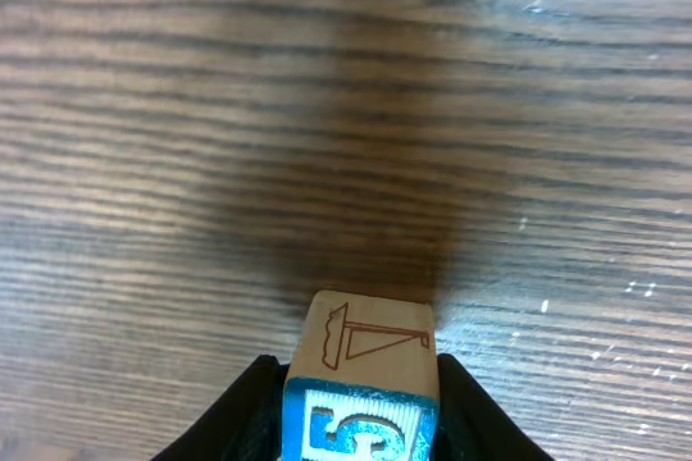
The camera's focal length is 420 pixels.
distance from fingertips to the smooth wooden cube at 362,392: 0.02 m
